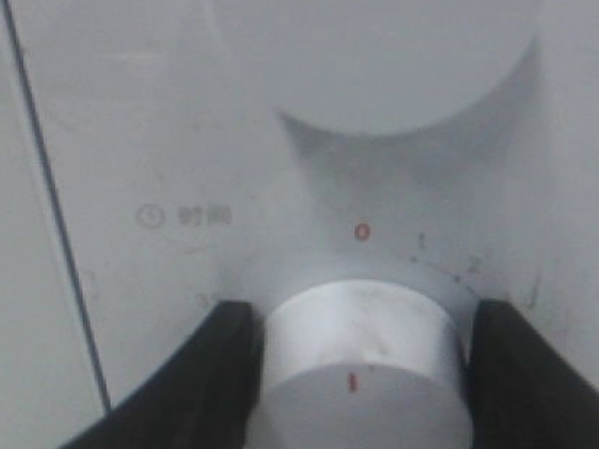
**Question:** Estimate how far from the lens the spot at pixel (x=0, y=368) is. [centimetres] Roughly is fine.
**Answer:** The depth is 14 centimetres.

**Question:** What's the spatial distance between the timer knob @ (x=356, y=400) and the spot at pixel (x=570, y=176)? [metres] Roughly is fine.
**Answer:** That's roughly 0.05 metres.

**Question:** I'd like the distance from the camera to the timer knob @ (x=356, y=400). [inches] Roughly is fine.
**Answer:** Estimated at 4 inches.

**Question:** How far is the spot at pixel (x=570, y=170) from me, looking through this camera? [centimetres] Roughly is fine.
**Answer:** 11 centimetres.

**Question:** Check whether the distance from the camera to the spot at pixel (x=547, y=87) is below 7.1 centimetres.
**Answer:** no

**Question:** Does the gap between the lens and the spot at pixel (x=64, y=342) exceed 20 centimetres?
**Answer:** no

